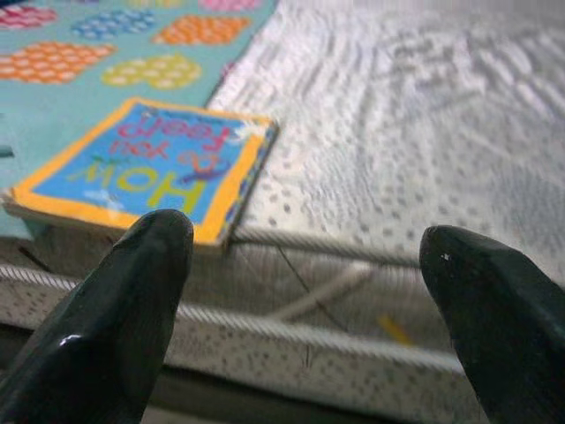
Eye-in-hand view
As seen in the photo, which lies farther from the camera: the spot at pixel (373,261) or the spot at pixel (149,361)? The spot at pixel (373,261) is deeper.
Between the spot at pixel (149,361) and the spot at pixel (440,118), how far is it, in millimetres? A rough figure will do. Around 392 millimetres.
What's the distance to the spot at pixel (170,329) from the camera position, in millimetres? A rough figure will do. I'd say 89 millimetres.
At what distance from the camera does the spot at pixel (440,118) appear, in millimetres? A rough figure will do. Depth: 385 millimetres.
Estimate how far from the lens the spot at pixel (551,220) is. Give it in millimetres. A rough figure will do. Somewhere near 272 millimetres.
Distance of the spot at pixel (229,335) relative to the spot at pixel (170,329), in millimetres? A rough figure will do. Just about 230 millimetres.
